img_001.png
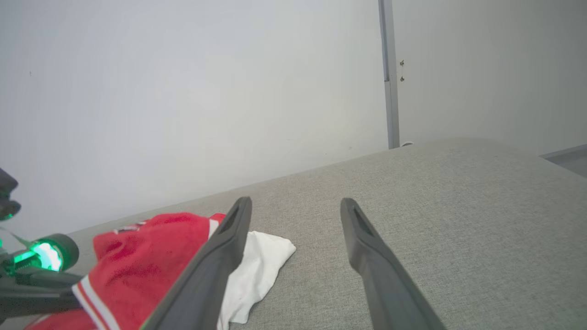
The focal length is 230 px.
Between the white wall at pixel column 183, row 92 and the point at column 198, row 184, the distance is 9 inches.
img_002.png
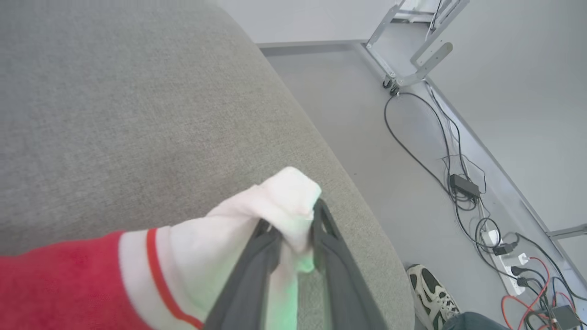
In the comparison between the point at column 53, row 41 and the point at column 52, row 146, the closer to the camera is the point at column 52, row 146.
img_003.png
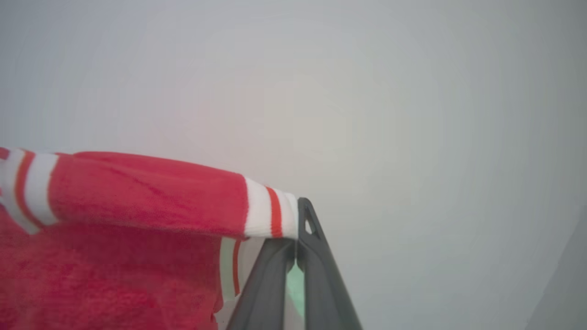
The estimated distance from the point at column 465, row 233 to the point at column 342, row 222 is 6 inches.
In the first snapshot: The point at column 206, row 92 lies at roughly 19 inches from the camera.
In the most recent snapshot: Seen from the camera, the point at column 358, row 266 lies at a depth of 11 inches.
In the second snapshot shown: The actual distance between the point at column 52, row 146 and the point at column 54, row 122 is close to 1 inch.
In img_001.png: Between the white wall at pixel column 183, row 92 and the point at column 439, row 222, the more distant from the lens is the white wall at pixel column 183, row 92.
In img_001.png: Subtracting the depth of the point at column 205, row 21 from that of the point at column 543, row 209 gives -9 inches.
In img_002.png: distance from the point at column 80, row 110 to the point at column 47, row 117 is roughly 1 inch
